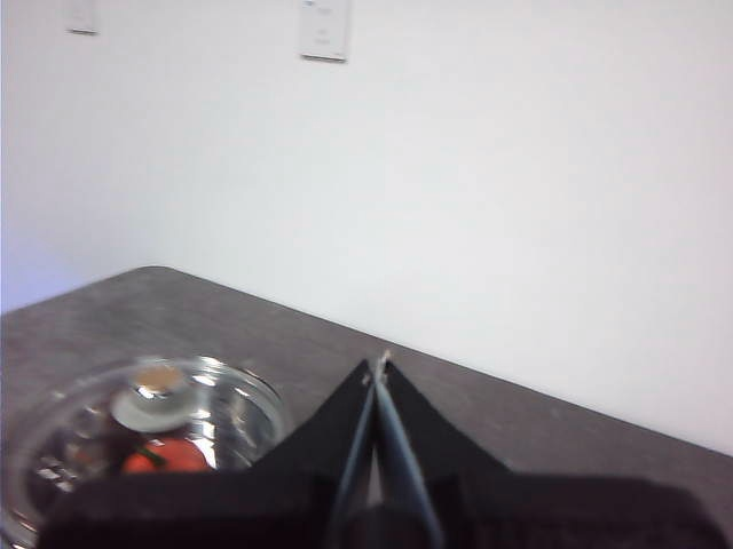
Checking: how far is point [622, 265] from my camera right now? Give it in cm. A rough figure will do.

About 73 cm.

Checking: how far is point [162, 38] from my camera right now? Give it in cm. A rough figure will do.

About 95 cm.

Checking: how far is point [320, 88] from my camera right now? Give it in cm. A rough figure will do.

About 85 cm.

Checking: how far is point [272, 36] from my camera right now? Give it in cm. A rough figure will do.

About 86 cm.

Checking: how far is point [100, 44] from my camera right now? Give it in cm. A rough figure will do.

About 102 cm.

